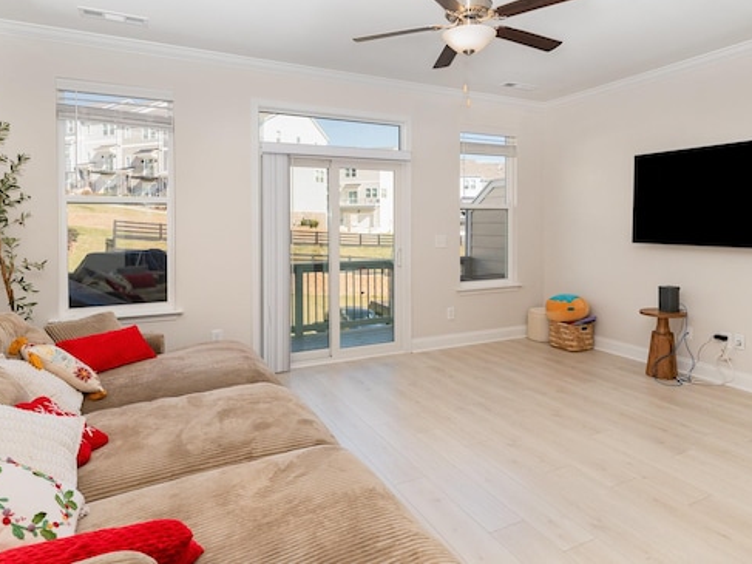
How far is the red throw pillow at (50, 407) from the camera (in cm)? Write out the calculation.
Edge pixels: (19, 402), (85, 464)
Actual span ≈ 36.3 cm
Apparent span = √((85 − 19)² + (464 − 402)²) = 91 px
Focal length ≈ 500 px
Distance from the camera = focal length × actual span / apparent span = 500 × 36.3 / 91 = 199.5 cm
